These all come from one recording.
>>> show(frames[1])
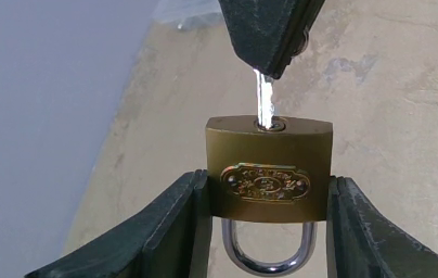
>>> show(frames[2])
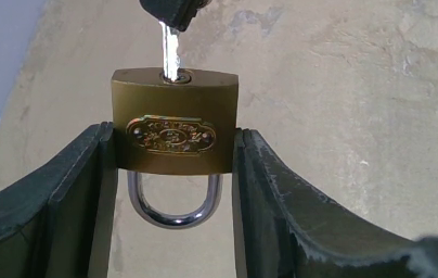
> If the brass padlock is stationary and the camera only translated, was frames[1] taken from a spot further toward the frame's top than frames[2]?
Yes.
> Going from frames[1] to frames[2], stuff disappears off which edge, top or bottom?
Top.
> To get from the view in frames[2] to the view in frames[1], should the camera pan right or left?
Left.
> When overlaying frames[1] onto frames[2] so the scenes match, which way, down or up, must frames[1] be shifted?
Up.
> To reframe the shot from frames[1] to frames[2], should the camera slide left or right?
Right.
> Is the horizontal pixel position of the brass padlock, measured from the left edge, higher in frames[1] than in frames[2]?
Yes.
